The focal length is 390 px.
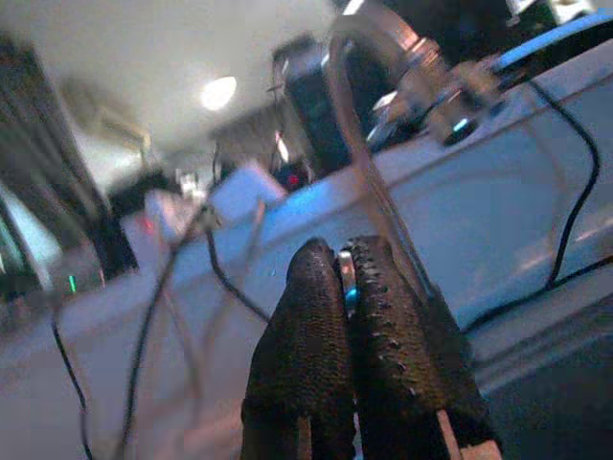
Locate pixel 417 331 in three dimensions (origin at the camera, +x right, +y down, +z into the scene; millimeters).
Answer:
(18, 16, 65)

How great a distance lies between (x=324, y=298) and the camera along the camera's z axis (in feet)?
0.232

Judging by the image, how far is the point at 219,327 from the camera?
418mm

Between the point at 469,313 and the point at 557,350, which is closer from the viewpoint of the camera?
the point at 557,350

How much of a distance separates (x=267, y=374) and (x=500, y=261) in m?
0.449

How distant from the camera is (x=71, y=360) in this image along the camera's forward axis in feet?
1.336

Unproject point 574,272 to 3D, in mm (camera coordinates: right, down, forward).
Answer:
(305, 44, 448)

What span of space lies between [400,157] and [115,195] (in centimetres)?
32.8

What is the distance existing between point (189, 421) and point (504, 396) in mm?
329

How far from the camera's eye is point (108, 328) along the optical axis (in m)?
0.407

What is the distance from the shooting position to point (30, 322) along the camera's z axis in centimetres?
40.8

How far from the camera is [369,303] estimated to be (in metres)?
0.070

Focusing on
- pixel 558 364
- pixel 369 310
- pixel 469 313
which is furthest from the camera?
pixel 469 313

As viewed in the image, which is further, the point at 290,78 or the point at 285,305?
the point at 290,78

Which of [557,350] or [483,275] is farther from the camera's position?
[483,275]

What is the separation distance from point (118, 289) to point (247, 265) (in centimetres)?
13.7

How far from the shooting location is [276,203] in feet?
1.265

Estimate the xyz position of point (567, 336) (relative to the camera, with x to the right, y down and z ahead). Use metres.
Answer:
(0.243, 0.097, 0.366)

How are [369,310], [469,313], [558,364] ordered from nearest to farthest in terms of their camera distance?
[369,310] < [558,364] < [469,313]

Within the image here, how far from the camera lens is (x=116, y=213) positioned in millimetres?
456

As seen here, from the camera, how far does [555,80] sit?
1.393 ft
